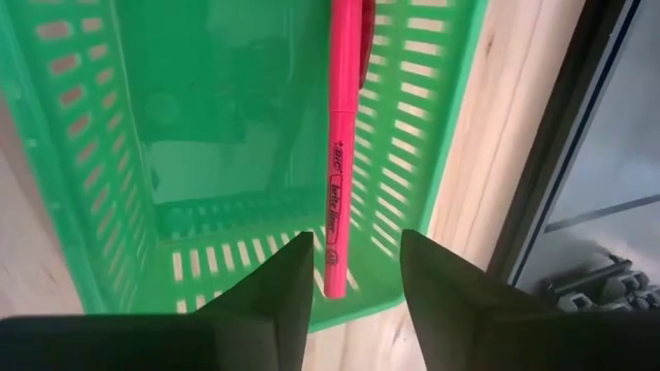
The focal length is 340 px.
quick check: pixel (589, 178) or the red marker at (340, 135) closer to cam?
red marker at (340, 135)
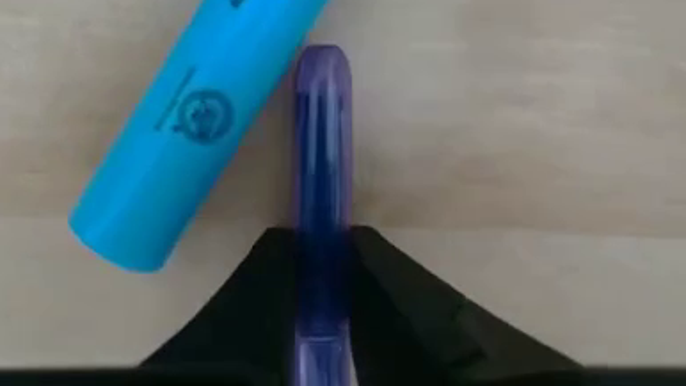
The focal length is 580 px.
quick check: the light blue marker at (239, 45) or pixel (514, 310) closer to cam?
light blue marker at (239, 45)
